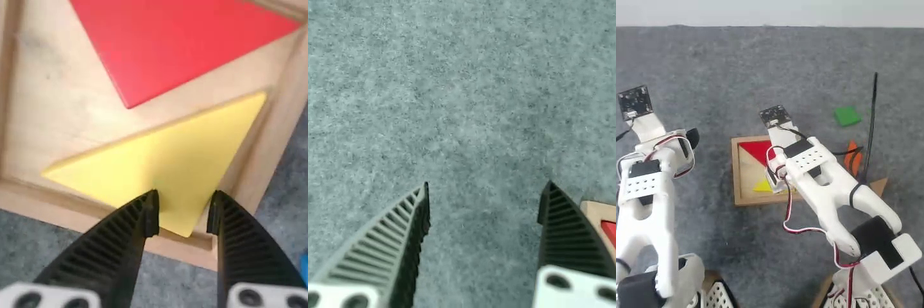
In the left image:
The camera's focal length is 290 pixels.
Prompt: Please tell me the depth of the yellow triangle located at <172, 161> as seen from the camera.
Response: 12.2 centimetres.

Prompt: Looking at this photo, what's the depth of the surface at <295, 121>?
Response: 10.7 centimetres.

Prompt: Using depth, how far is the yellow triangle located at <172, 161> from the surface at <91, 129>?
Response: 3.7 centimetres.

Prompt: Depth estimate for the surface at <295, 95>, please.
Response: 10.4 centimetres.

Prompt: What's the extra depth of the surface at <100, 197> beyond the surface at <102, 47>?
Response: 2.1 centimetres.

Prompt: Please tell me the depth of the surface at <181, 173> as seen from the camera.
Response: 12.3 centimetres.

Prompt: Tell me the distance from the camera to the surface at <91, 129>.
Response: 12.4 centimetres.

